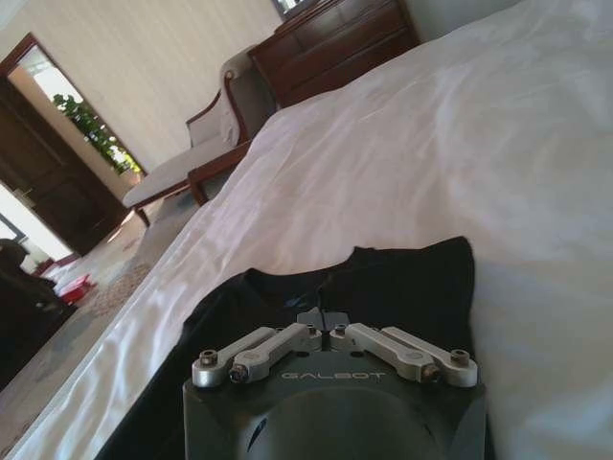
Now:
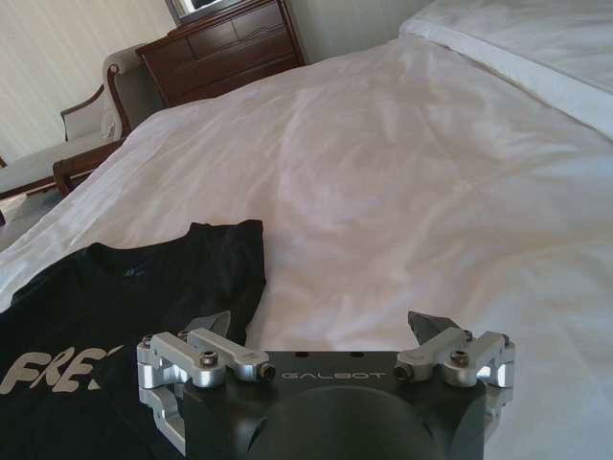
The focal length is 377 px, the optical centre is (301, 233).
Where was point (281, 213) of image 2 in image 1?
[462, 232]
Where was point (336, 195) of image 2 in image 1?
[540, 207]
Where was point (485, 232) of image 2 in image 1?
out of view
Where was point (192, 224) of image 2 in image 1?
[355, 248]
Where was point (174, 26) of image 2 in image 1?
[280, 22]
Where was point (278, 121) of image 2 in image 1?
[422, 112]
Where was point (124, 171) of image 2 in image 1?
[259, 181]
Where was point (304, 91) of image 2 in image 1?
[444, 72]
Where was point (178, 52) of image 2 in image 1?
[286, 47]
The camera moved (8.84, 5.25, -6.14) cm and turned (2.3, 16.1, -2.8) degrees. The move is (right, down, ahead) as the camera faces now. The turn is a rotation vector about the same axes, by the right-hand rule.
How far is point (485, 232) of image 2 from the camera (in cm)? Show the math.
Same point in image 1: out of view, so can't triangulate
Estimated depth ≈ 34.8 cm
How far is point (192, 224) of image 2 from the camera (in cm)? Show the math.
Same point in image 1: (355, 248)
Lens distortion: small
Without the rotation = (355, 248) rotated by (-2.3, -16.1, 2.8) degrees = (247, 263)
Shift in x = 247 - 192 = 55 px
Pixels from centre = 247 - 301 = -54 px
Depth = (focal length · move right - pixels from centre · move ahead) / shift = (377 · 8.84 - (-54) · (-6.14)) / 55 = (3332.68 - 331.56) / 55 = 3001.12 / 55 = 54.6 cm
